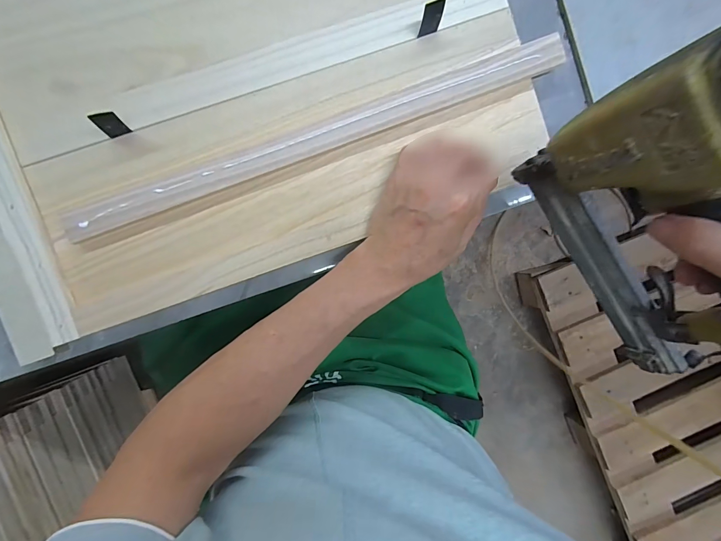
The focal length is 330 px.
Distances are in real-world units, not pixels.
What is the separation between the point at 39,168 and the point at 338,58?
0.895ft

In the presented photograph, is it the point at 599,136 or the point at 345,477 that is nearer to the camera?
the point at 599,136

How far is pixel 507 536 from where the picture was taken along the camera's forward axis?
0.203 m

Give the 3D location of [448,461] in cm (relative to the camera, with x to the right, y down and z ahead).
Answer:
(6.7, 14.4, 25.3)

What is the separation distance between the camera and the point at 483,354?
3.309ft

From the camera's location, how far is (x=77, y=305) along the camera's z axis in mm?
286

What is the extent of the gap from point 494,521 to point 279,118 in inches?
13.39

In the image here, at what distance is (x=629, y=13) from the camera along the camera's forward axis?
30.5 centimetres

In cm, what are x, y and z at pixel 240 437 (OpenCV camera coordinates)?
(-8.9, 12.4, 24.9)

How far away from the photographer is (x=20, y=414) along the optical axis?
0.360 meters

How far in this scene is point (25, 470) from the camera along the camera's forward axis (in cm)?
34.7

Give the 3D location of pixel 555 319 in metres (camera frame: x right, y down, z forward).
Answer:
(0.509, 0.127, 0.872)

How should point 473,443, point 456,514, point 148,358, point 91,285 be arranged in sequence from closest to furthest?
point 456,514 < point 91,285 < point 473,443 < point 148,358

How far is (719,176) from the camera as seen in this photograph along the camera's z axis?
0.145m

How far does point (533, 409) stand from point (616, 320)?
0.869m

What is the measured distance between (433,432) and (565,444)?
0.993m

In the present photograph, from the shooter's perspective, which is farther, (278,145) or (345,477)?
(278,145)

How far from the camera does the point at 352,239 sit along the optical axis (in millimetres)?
296

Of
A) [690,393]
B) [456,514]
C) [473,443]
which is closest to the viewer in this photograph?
[456,514]

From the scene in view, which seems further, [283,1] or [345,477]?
[283,1]

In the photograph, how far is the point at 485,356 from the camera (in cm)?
100.9

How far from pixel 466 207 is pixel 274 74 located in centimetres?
20.5

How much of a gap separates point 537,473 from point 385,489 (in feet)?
3.523
